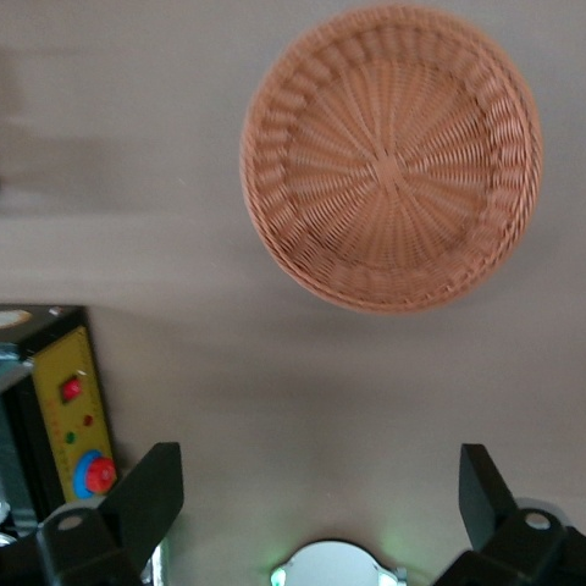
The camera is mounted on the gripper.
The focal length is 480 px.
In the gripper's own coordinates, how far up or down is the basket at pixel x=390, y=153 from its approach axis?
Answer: It's 0.148 m up.
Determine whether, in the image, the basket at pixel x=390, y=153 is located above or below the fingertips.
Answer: In the image, the basket at pixel x=390, y=153 is above the fingertips.
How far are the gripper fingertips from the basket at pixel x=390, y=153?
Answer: Looks like 0.397 m.
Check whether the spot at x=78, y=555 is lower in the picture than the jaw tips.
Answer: Yes.
